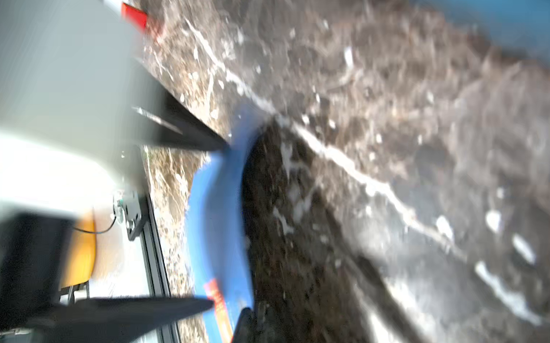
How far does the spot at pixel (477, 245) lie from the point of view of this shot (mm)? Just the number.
85
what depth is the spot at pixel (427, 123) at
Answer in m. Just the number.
0.096
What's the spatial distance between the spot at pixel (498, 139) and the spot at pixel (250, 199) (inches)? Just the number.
4.8
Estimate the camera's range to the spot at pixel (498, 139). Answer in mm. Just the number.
83
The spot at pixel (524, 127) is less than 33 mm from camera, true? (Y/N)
N
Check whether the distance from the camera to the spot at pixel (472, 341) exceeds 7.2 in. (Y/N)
N
